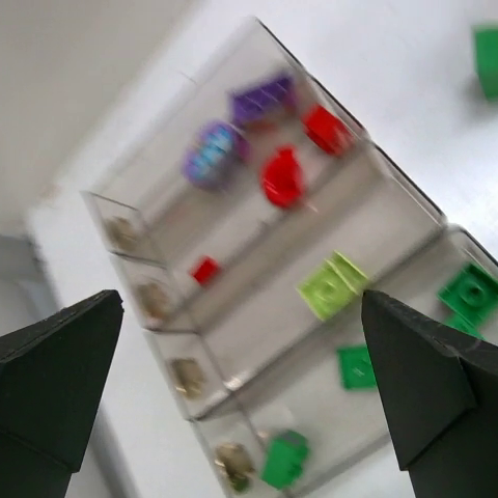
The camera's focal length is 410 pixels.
### If the red block seen at <208, 269> is dragged toward the green brick seen at <494, 64>, which side of the red block seen at <208, 269> leads, left or right?
Right

### If something moved straight from the lens to each object at the same pace, which trip, to the green brick seen at <494, 64> or the red block seen at <208, 269>, would be quicker?
The green brick

### Which direction should the red block seen at <208, 269> be nudged, right or left, to bring it sideways toward the green brick seen at <494, 64> in the picture?
Right

### Suppose the photo is turned upside down. Does the red block seen at <208, 269> end up nearer the bottom than the green brick seen at <494, 64>?
No

